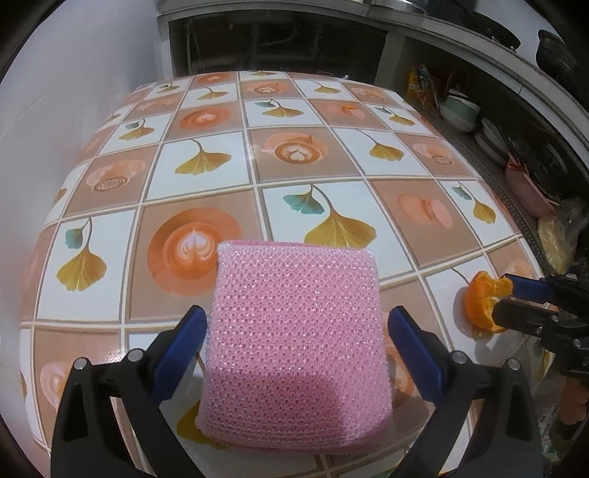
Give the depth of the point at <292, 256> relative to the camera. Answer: 105 millimeters
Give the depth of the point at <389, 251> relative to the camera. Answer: 148 millimeters
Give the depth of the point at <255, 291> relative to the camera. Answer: 94 millimeters
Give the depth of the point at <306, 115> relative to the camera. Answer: 249 millimeters
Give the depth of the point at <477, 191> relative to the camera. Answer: 210 millimeters
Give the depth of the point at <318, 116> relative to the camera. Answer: 251 millimeters
